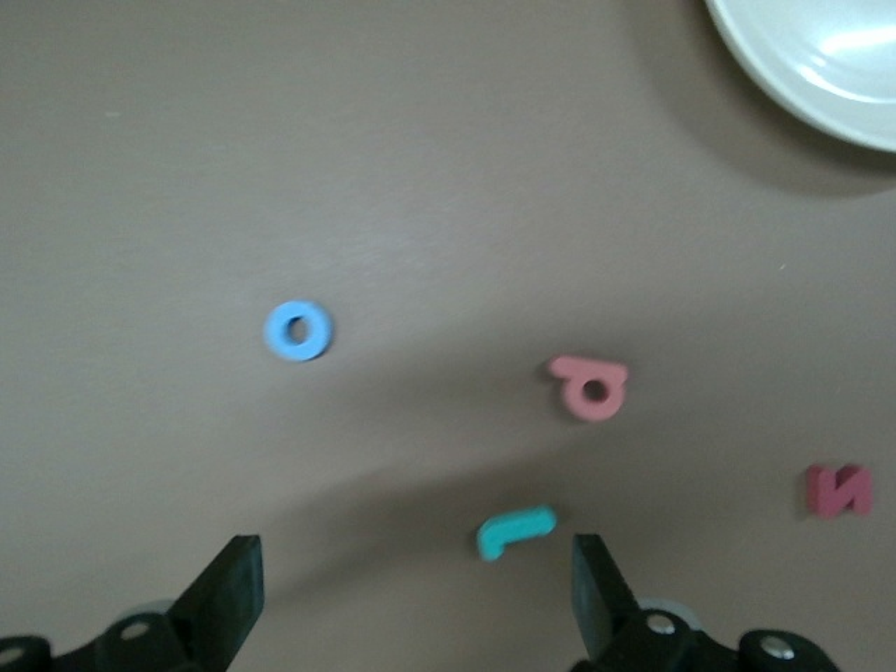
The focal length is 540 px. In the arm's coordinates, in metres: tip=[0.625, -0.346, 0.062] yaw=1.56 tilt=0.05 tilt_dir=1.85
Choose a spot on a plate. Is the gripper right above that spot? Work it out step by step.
Plate: pixel (819, 55)
Going straight down, the gripper lands at: (420, 473)
Gap right in the image ≈ 0.175 m
Gap up in the image ≈ 0.178 m
Image right, in the arm's axes = (cos(yaw), sin(yaw)) = (cos(1.56), sin(1.56)) = (0.011, 1.000)
Image up, in the arm's axes = (-sin(yaw), cos(yaw)) = (-1.000, 0.011)
Move = gap right × image right + gap up × image up = 0.175 × (0.011, 1.000) + 0.178 × (-1.000, 0.011) = (-0.176, 0.177) m
Target = tip + move = (0.625, -0.346) + (-0.176, 0.177) = (0.449, -0.169) m
Length of the move = √((-0.176)² + 0.177²) = 0.250 m
Lined up (within 0.02 m)? 0.250 ≥ 0.02, so no
